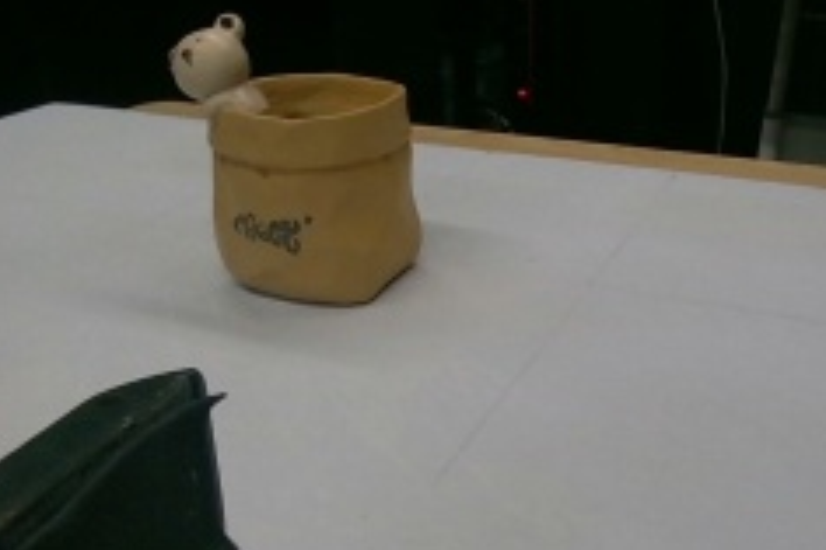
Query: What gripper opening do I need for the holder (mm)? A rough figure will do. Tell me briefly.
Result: 77 mm
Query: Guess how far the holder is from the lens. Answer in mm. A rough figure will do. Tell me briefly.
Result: Depth: 283 mm.
